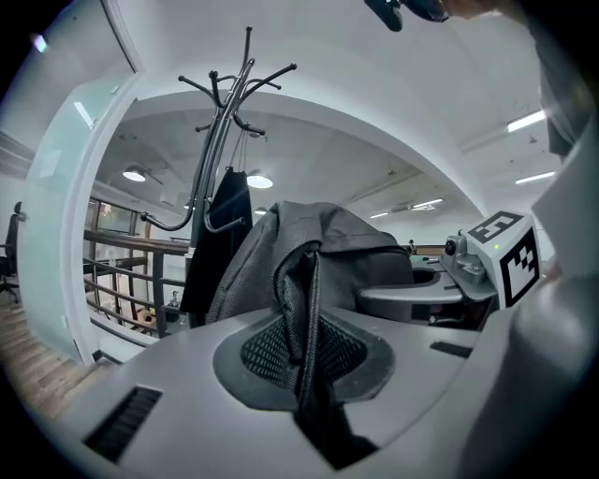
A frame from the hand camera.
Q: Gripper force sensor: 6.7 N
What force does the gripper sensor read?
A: 6.7 N
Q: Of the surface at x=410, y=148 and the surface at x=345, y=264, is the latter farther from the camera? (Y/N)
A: N.
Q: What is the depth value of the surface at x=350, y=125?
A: Approx. 1.05 m.
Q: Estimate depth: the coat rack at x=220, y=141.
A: Approx. 0.29 m.
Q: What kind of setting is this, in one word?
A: Office
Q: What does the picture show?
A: A wide-angle wrist-camera view of a gripper at a dark grey fabric item, with a metal coat rack behind it in a white room with an arched opening.
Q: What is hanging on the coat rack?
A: A black fabric item is hanging on the coat rack.
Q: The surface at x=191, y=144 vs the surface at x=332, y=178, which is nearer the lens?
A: The surface at x=191, y=144.
